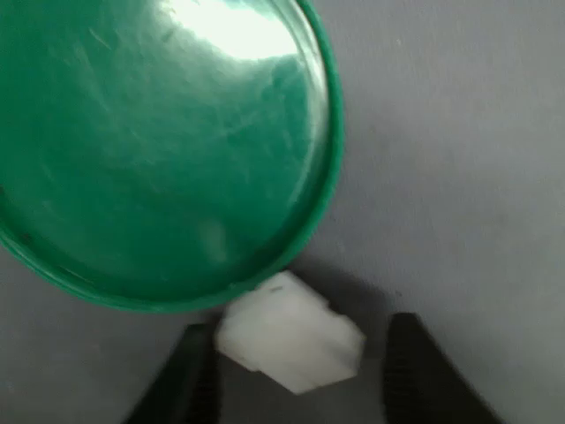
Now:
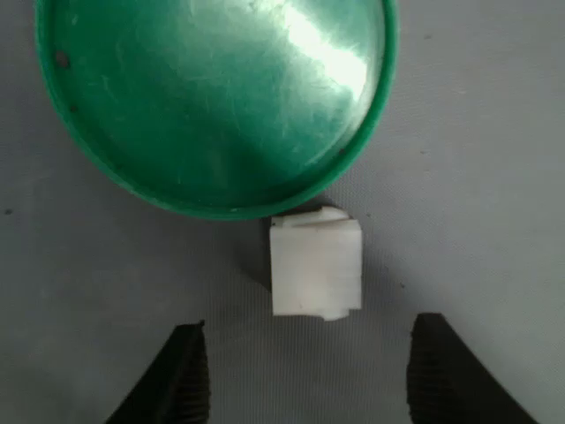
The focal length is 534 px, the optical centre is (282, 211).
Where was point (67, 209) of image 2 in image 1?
[14, 294]
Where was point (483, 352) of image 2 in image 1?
[529, 356]
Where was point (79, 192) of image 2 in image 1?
[20, 273]
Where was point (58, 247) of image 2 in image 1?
[17, 337]
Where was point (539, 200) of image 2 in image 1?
[542, 153]
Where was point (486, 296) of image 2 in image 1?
[512, 287]
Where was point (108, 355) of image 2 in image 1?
out of view
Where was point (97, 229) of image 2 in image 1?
[49, 308]
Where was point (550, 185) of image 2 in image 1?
[550, 133]
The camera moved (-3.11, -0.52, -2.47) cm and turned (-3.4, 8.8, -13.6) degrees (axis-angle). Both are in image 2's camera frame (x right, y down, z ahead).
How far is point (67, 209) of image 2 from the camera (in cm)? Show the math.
In image 1: (14, 294)
Lens distortion: small
Corrected for the turn = (14, 294) rotated by (3.4, -8.8, 13.6) degrees = (-106, 187)
Shift in x = -106 − 67 = -173 px
Pixels from centre = -106 − 282 = -388 px
Depth = (focal length × move right − pixels from centre × move ahead) / shift = (534 × (-3.11) − (-388) × (-2.47)) / (-173) = (-1660.74 − 958.36) / (-173) = -2619.1 / (-173) = 15.1 cm
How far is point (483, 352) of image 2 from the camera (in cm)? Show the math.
In image 1: (529, 356)
Lens distortion: small
Corrected for the turn = (529, 356) rotated by (3.4, -8.8, 13.6) degrees = (399, 357)
Shift in x = 399 − 483 = -84 px
Pixels from centre = 399 − 282 = 117 px
Depth = (focal length × move right − pixels from centre × move ahead) / shift = (534 × (-3.11) − 117 × (-2.47)) / (-84) = (-1660.74 − (-288.99)) / (-84) = -1371.75 / (-84) = 16.3 cm
